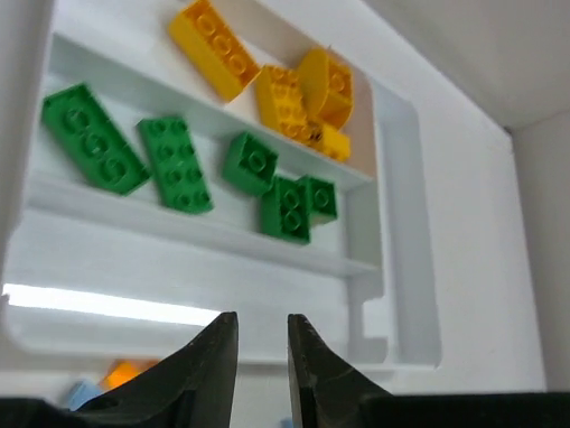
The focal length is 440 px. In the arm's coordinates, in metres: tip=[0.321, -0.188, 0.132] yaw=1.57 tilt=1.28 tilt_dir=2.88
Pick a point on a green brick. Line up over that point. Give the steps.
Green brick: pixel (77, 122)
Spot straight below the gripper: (127, 356)
Offset right in the picture ~ -0.045 m
Offset up in the picture ~ 0.122 m
Picture right, in the arm's axes = (cos(yaw), sin(yaw)) = (cos(1.57), sin(1.57)) = (0.001, 1.000)
Picture up, in the arm's axes = (-sin(yaw), cos(yaw)) = (-1.000, 0.001)
Move = offset right * picture right + offset up * picture up = -0.045 * (0.001, 1.000) + 0.122 * (-1.000, 0.001) = (-0.122, -0.045) m
New position = tip + move = (0.321, -0.188) + (-0.122, -0.045) = (0.199, -0.233) m
Distance to move = sqrt((-0.122)**2 + (-0.045)**2) = 0.130 m
Already lined up (within 0.02 m)? 0.130 >= 0.02, so no
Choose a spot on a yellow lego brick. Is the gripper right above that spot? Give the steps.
Yellow lego brick: pixel (199, 30)
Spot straight below the gripper: (127, 356)
Offset right in the picture ~ 0.018 m
Offset up in the picture ~ 0.217 m
Picture right, in the arm's axes = (cos(yaw), sin(yaw)) = (cos(1.57), sin(1.57)) = (0.001, 1.000)
Picture up, in the arm's axes = (-sin(yaw), cos(yaw)) = (-1.000, 0.001)
Move = offset right * picture right + offset up * picture up = 0.018 * (0.001, 1.000) + 0.217 * (-1.000, 0.001) = (-0.217, 0.018) m
New position = tip + move = (0.321, -0.188) + (-0.217, 0.018) = (0.104, -0.170) m
Distance to move = sqrt((-0.217)**2 + 0.018**2) = 0.218 m
Lined up (within 0.02 m)? 0.218 >= 0.02, so no
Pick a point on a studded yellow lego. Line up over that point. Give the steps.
Studded yellow lego: pixel (279, 95)
Spot straight below the gripper: (127, 356)
Offset right in the picture ~ 0.089 m
Offset up in the picture ~ 0.201 m
Picture right, in the arm's axes = (cos(yaw), sin(yaw)) = (cos(1.57), sin(1.57)) = (0.001, 1.000)
Picture up, in the arm's axes = (-sin(yaw), cos(yaw)) = (-1.000, 0.001)
Move = offset right * picture right + offset up * picture up = 0.089 * (0.001, 1.000) + 0.201 * (-1.000, 0.001) = (-0.201, 0.089) m
New position = tip + move = (0.321, -0.188) + (-0.201, 0.089) = (0.120, -0.099) m
Distance to move = sqrt((-0.201)**2 + 0.089**2) = 0.220 m
Already lined up (within 0.02 m)? 0.220 >= 0.02, so no
